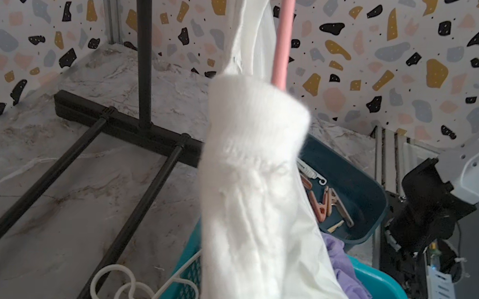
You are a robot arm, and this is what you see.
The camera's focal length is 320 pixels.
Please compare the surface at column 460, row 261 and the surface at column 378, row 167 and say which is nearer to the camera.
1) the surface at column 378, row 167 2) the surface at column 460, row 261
2) the surface at column 460, row 261
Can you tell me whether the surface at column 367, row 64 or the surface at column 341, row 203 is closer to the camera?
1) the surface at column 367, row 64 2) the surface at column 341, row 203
2) the surface at column 341, row 203
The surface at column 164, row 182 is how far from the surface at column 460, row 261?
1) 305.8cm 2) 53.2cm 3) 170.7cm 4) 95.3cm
2) 53.2cm
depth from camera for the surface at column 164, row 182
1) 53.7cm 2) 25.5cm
1) 53.7cm
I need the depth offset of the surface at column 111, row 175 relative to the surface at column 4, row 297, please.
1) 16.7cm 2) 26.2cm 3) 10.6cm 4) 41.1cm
1) 16.7cm
